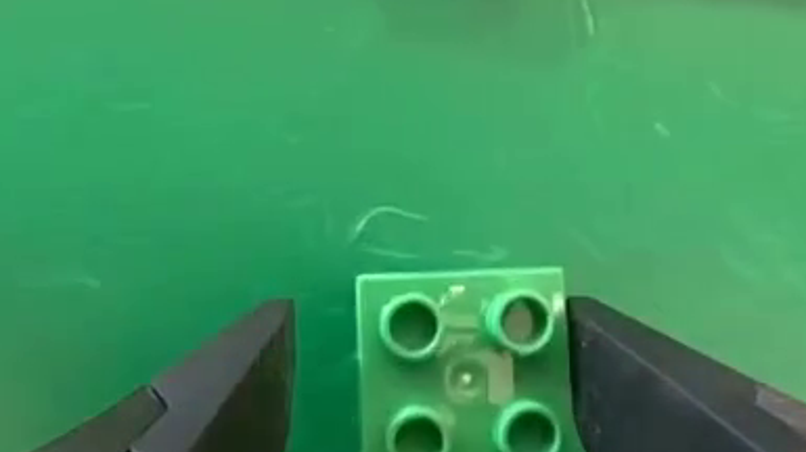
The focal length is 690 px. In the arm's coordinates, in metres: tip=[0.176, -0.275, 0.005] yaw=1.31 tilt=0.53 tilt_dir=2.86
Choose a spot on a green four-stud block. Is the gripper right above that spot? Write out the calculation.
Green four-stud block: at (463, 379)
Going straight down, the gripper lands at: (449, 341)
Gap right in the image: about 0.002 m
Gap up in the image: about -0.006 m
Image right, in the arm's axes = (cos(yaw), sin(yaw)) = (cos(1.31), sin(1.31)) = (0.258, 0.966)
Image up, in the arm's axes = (-sin(yaw), cos(yaw)) = (-0.966, 0.258)
Move = gap right * image right + gap up * image up = 0.002 * (0.258, 0.966) + (-0.006) * (-0.966, 0.258) = (0.006, 0.000) m
Goal = tip + move = (0.176, -0.275) + (0.006, 0.000) = (0.182, -0.275) m
Distance to move = sqrt(0.006^2 + 0.000^2) = 0.006 m
Lined up (within 0.02 m)? 0.006 < 0.02, so yes
